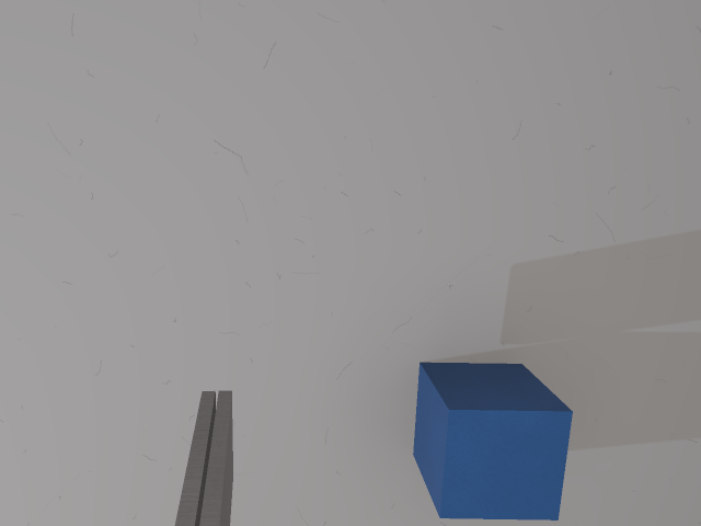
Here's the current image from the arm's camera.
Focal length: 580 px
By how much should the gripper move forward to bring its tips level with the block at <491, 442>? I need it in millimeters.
14mm

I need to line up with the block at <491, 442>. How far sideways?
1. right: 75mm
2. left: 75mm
1.

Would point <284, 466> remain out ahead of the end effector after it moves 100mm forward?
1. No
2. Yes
1.

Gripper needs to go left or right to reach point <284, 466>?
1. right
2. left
1.

